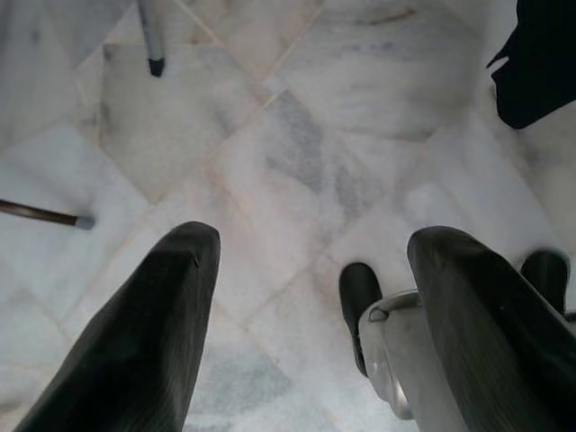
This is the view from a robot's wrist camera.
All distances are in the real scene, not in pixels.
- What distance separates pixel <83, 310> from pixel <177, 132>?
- approx. 37.3 cm
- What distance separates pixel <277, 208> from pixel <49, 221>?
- approx. 40.0 cm
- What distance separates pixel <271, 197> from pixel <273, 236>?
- approx. 6.9 cm
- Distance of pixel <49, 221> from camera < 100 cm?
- yes
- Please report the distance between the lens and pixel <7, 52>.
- approx. 77.3 cm
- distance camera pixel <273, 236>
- approx. 65.0 cm
